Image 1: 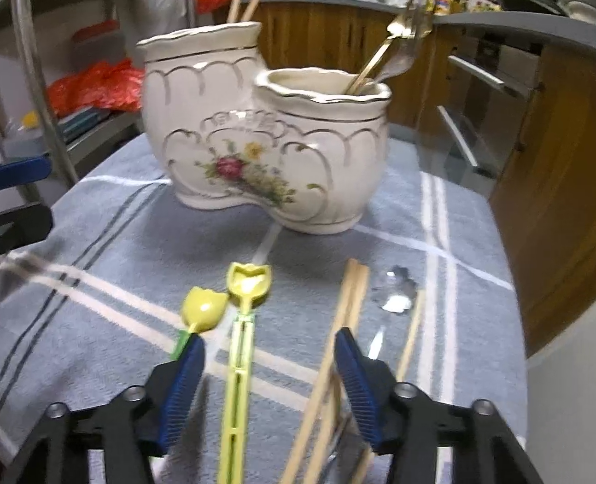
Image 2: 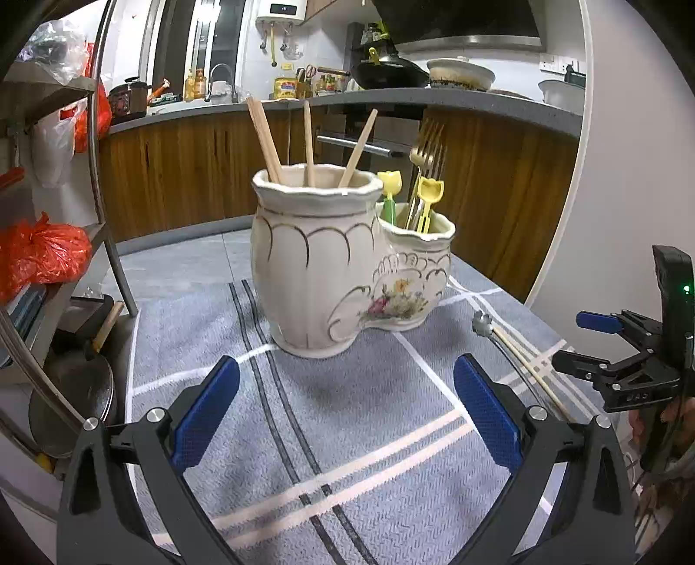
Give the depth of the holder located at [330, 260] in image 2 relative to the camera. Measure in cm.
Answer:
15.1 cm.
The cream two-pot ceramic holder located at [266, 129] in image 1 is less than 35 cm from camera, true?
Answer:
Yep.
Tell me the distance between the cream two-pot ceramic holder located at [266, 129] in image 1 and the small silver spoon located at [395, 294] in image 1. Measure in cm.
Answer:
11.9 cm.
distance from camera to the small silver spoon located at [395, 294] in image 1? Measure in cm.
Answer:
15.7 cm.
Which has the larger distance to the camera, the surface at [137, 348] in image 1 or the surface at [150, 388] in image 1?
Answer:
The surface at [137, 348] in image 1.
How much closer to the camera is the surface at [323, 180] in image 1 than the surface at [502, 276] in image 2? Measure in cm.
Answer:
32.7 cm.
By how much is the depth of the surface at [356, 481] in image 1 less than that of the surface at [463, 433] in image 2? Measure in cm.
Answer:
6.6 cm.
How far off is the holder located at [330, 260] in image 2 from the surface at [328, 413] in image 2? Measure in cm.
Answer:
10.2 cm.
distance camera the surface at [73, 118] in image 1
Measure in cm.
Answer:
41.4 cm.
